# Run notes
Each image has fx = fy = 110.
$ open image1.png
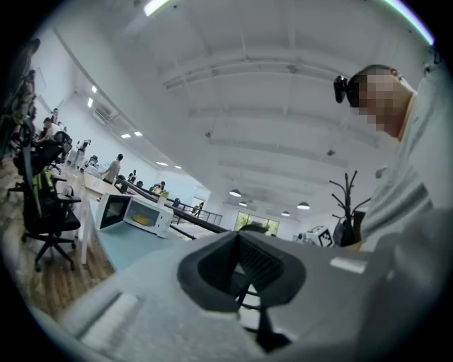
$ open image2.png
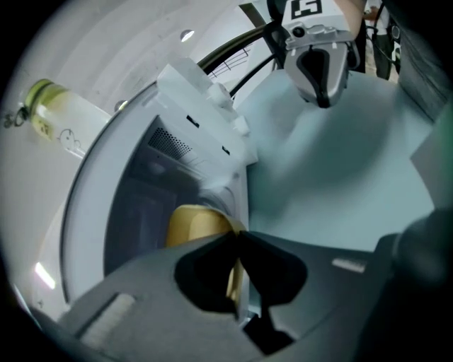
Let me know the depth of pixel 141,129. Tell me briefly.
Maybe 0.08 m.
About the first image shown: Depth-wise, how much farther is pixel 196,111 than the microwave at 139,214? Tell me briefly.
2.19 m.
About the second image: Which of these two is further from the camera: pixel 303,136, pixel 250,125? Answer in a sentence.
Pixel 250,125 lies farther out.
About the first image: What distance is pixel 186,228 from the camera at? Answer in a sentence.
I'd estimate 4.33 m.
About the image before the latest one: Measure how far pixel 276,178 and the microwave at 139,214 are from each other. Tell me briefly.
Straight line: 5.25 m.
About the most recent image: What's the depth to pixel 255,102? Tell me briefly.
About 0.39 m from the camera.
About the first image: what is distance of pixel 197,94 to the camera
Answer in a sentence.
I'd say 2.38 m.
